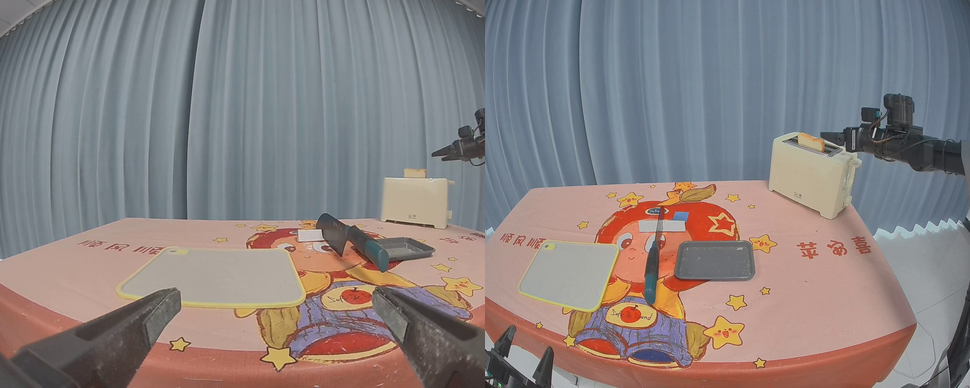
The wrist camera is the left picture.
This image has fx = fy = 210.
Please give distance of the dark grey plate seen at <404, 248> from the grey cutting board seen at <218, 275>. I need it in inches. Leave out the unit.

15.5

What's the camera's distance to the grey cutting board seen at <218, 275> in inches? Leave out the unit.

12.1

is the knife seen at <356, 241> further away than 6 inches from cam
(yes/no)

Yes

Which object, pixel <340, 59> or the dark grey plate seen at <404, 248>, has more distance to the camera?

pixel <340, 59>

